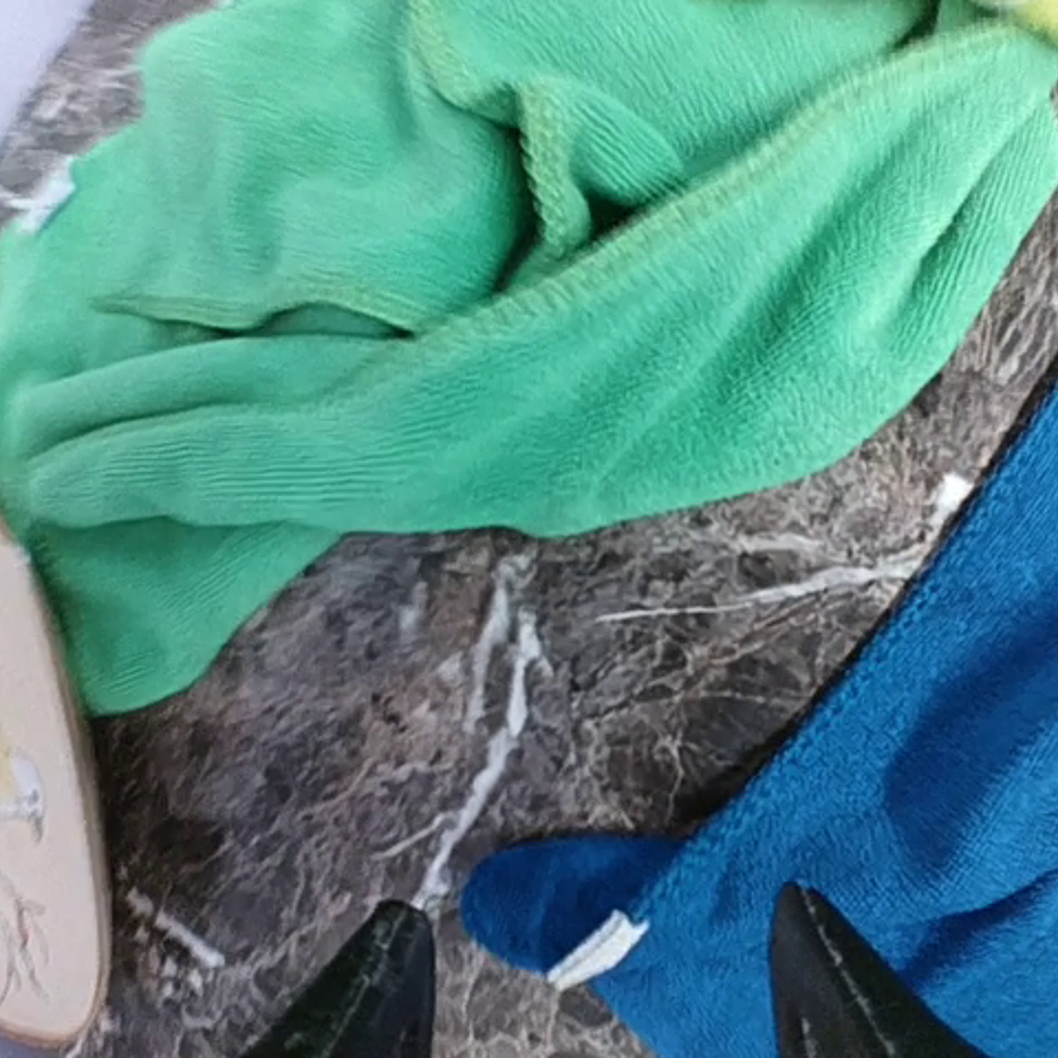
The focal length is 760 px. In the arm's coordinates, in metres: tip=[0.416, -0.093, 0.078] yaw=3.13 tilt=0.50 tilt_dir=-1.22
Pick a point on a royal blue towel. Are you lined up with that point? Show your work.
Royal blue towel: at (1048, 792)
Where the gripper would land: (657, 797)
Error right in the image ≈ 0.078 m
Error up in the image ≈ 0.004 m
Image right, in the arm's axes = (cos(yaw), sin(yaw)) = (cos(3.13), sin(3.13)) = (-1.000, 0.012)
Image up, in the arm's axes = (-sin(yaw), cos(yaw)) = (-0.012, -1.000)
Move = error right × image right + error up × image up = 0.078 × (-1.000, 0.012) + 0.004 × (-0.012, -1.000) = (-0.078, -0.003) m
Goal = tip + move = (0.416, -0.093) + (-0.078, -0.003) = (0.338, -0.096) m
Length of the move = √((-0.078)² + (-0.003)²) = 0.078 m
Lined up (within 0.02 m)? 0.078 ≥ 0.02, so no
